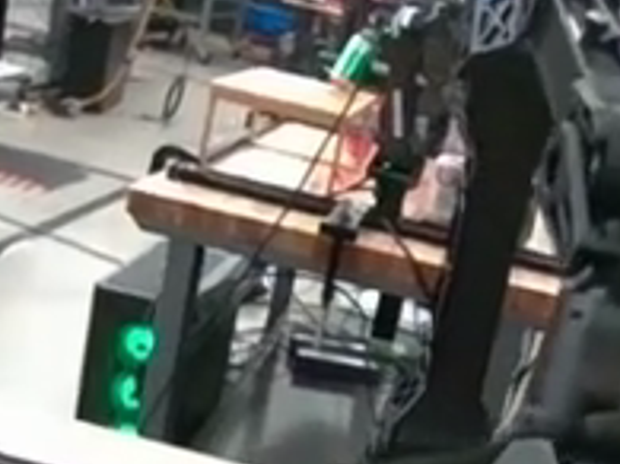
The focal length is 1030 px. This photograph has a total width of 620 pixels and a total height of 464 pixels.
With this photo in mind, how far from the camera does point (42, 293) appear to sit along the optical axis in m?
3.616

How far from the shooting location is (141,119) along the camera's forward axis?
19.696 feet

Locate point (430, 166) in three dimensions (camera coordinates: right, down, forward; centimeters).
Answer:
(23.5, -12.2, 196.1)

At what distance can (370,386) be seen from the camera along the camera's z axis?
2802 mm

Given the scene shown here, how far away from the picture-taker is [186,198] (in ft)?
6.013

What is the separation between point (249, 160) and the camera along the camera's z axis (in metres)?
2.126

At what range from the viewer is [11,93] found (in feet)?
19.415

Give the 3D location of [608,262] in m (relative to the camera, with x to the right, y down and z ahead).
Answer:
(0.104, 0.010, 0.349)

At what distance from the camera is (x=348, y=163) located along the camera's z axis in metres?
2.117

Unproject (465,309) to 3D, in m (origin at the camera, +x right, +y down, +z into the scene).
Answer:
(0.100, 0.049, 0.646)

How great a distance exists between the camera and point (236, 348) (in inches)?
115.11

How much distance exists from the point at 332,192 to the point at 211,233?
257 mm

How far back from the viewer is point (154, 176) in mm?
1950

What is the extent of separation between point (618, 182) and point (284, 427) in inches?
94.18
